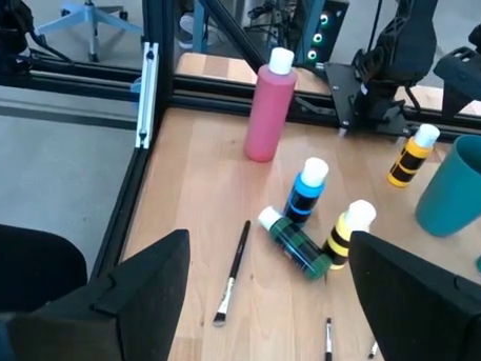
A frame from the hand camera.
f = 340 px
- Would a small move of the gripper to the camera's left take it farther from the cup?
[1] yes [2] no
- 1
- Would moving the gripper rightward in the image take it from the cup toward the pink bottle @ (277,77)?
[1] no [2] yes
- 1
